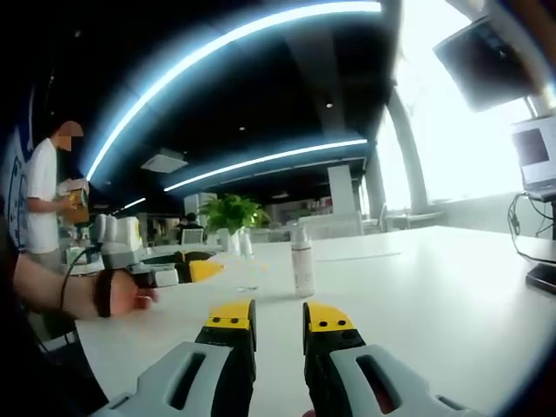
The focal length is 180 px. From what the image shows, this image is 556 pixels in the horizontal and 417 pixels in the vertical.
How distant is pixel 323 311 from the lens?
90mm

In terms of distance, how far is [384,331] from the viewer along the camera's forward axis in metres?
0.146

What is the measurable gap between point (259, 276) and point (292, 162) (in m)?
4.206

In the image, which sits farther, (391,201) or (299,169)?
(299,169)

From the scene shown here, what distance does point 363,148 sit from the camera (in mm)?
4049

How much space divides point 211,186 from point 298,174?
242.6cm

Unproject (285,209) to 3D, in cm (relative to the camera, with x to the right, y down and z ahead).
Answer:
(-0.8, -14.2, 489.2)

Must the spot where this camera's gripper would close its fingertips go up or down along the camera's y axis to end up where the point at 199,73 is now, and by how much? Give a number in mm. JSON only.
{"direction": "up", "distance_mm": 1769}

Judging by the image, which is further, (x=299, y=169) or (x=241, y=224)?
(x=299, y=169)

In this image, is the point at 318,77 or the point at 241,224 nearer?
the point at 241,224

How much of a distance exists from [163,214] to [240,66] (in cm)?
459.0

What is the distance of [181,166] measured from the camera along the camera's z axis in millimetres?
3435

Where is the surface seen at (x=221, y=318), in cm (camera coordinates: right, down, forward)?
(-3.3, 5.2, 7.9)

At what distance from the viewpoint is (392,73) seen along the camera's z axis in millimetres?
1644

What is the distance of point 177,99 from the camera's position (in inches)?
73.26

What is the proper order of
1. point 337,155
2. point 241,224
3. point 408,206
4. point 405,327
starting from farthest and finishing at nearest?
point 337,155
point 408,206
point 241,224
point 405,327

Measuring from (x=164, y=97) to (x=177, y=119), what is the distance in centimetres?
54.1

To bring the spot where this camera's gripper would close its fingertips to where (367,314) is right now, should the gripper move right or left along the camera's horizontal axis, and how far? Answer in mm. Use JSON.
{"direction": "right", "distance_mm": 92}

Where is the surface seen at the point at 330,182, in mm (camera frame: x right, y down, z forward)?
(1198, -864, 4793)

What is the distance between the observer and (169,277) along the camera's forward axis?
197 mm

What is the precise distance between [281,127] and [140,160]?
306.4 centimetres

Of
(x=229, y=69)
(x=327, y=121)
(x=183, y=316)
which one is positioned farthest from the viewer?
(x=327, y=121)

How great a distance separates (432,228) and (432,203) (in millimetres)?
1050

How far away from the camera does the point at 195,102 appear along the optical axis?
2.030 m

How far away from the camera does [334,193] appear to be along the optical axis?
475.4cm

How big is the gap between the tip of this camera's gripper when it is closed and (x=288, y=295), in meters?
0.192

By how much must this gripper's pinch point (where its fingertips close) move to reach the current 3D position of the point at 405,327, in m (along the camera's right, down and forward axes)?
(0.117, 0.065, 0.012)
